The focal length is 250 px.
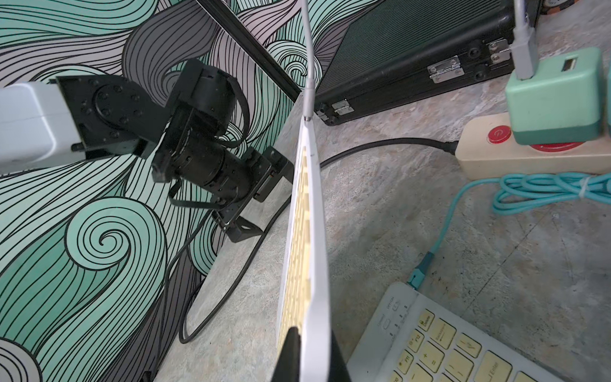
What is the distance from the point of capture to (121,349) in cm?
47.5

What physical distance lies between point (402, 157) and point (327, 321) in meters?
0.280

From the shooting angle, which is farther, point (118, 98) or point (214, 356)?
point (214, 356)

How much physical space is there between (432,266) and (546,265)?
0.243 feet

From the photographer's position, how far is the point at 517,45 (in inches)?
5.82

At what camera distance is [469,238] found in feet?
0.690

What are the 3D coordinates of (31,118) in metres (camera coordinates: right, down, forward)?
(-0.212, -0.052, 0.197)

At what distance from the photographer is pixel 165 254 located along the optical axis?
0.533 metres

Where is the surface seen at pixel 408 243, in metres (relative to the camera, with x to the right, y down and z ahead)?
(0.102, 0.048, 0.247)

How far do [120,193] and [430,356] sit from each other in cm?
56.0

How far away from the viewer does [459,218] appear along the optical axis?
0.739ft

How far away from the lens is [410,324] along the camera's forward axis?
0.202 meters

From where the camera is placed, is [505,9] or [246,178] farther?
[246,178]

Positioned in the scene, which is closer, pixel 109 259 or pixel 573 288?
pixel 573 288

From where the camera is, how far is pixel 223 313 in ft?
1.334

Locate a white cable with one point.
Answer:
(309, 90)

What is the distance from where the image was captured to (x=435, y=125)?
30.2 cm

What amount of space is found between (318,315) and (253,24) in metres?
0.731
